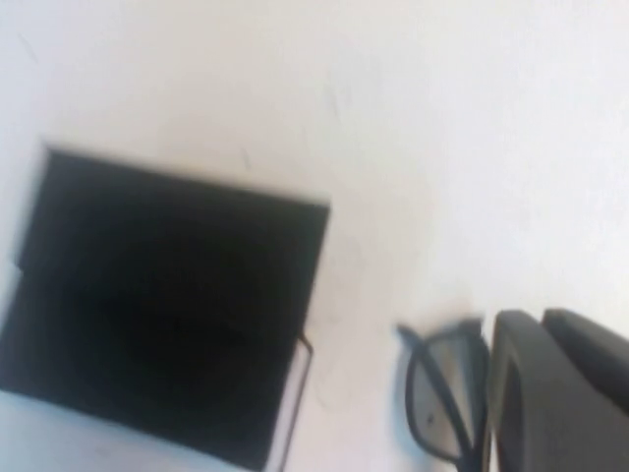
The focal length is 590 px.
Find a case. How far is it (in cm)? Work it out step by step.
Location: (168, 306)
Endpoints: (128, 425), (189, 179)
Size in the image = √((189 - 128)² + (425 - 179)²) = 253 px
True size ≈ 13.3 cm
Depth = focal length · true size / size in the image = 590 · 13.3 / 253 = 31.0 cm
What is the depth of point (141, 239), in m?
0.329
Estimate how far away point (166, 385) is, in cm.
30.3
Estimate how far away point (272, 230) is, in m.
0.312
